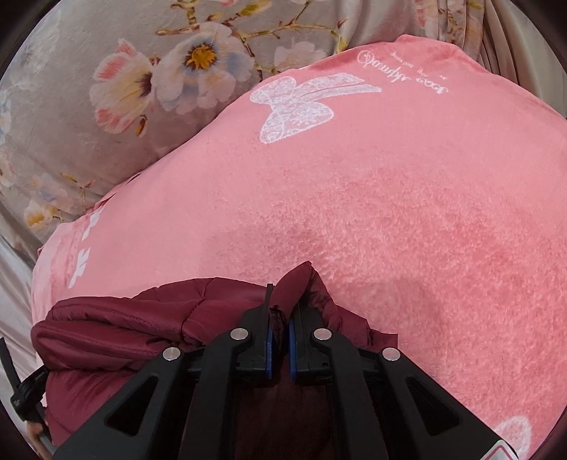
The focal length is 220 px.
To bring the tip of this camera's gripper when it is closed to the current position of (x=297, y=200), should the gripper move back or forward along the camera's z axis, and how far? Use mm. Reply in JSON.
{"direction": "forward", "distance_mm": 54}

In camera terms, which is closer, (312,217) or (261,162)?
(312,217)

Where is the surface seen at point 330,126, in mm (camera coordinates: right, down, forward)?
(56, -135, 237)

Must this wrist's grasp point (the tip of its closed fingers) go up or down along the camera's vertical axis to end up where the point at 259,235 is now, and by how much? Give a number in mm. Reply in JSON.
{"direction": "up", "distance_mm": 38}

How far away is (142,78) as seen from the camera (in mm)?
286

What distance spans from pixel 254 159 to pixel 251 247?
5.17 inches

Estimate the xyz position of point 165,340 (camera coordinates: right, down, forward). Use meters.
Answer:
(-0.070, 0.061, 0.105)

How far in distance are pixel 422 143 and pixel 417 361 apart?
18.9 centimetres

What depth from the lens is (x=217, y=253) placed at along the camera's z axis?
18.6 cm

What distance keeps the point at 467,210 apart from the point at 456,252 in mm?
38

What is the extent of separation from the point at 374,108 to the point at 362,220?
0.629 feet

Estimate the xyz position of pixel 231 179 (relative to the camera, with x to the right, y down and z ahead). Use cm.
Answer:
(-6.2, -6.9, 24.7)

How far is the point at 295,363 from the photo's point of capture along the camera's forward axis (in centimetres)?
6.9

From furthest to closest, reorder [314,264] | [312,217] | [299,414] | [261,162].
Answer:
[261,162], [312,217], [314,264], [299,414]

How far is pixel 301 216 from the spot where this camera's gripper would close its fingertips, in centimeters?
6.9

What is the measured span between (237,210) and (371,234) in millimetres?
129

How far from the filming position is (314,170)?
199mm

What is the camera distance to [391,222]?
136 mm

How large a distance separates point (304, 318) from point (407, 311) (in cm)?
5.8

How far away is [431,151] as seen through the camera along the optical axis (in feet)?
0.516

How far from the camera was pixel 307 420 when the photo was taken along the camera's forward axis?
80mm

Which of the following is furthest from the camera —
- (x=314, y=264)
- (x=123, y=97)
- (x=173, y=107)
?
(x=173, y=107)

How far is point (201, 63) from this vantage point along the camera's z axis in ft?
1.083

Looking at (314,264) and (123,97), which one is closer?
(314,264)

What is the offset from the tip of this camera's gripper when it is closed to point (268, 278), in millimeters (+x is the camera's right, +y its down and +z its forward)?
(-12, -8, 20)

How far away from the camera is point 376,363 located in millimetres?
66

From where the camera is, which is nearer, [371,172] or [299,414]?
[299,414]
